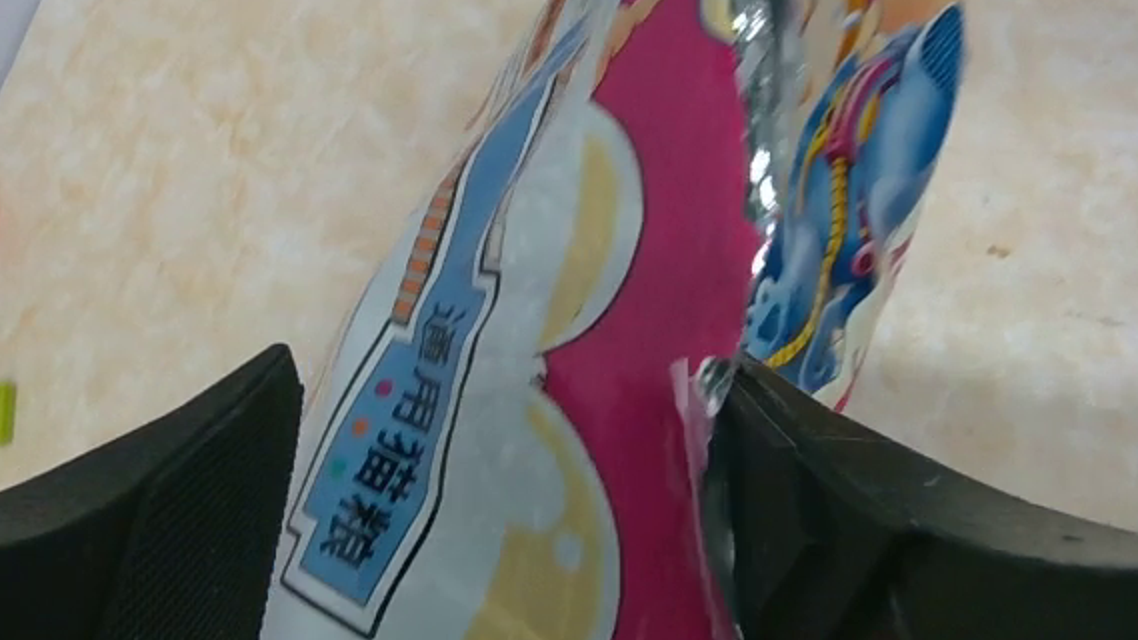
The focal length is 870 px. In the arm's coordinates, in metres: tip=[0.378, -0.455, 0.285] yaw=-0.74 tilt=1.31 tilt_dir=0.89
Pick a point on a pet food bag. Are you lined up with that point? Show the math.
Pet food bag: pixel (663, 225)
Spot straight below the gripper: (626, 530)
Offset right in the image ≈ 0.030 m
Offset up in the image ≈ 0.016 m
Image right, in the arm's axes = (cos(yaw), sin(yaw)) = (cos(-0.74), sin(-0.74)) = (0.738, -0.674)
Image up, in the arm's axes = (-sin(yaw), cos(yaw)) = (0.674, 0.738)
Move = offset right × image right + offset up × image up = 0.030 × (0.738, -0.674) + 0.016 × (0.674, 0.738) = (0.033, -0.008) m
New position = tip + move = (0.378, -0.455) + (0.033, -0.008) = (0.411, -0.463) m
Length of the move = √(0.033² + (-0.008)²) = 0.034 m
Lined up (within 0.02 m)? 0.034 ≥ 0.02, so no
